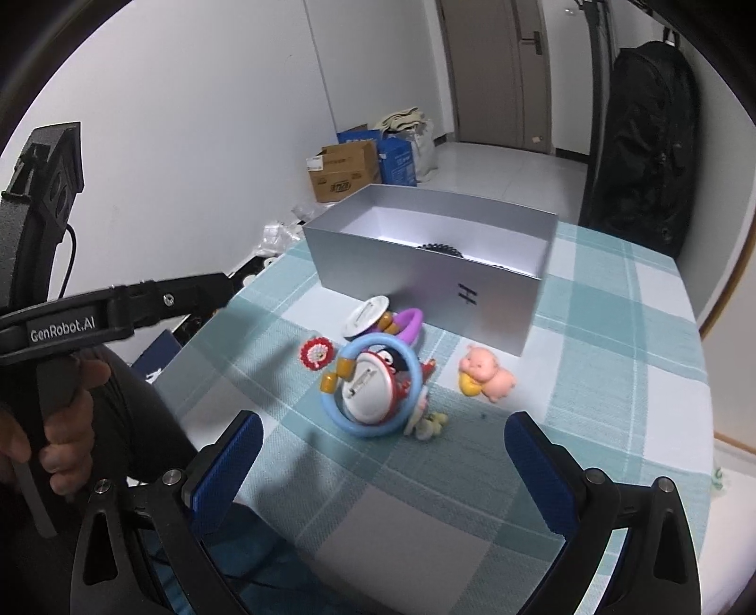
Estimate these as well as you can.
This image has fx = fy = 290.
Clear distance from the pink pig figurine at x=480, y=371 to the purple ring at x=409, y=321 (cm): 2.7
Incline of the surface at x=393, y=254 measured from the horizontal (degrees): 89
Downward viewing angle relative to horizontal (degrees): 42
